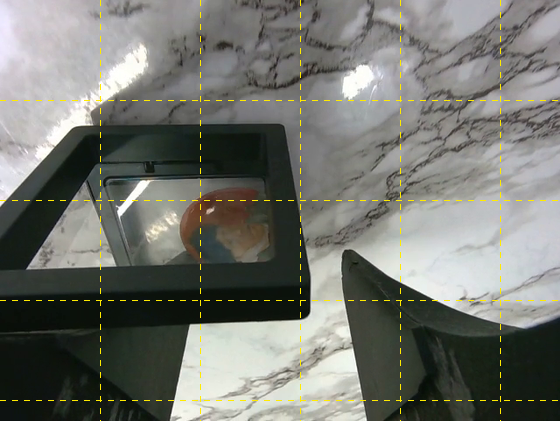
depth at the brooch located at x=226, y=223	13.2 cm
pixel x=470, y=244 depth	16.3 cm
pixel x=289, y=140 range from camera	12.5 cm
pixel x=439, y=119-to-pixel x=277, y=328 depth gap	6.5 cm
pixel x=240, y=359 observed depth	20.5 cm
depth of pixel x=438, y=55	11.2 cm
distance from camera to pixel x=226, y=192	13.2 cm
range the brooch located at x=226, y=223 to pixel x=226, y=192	1.2 cm
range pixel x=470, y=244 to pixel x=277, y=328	10.8 cm
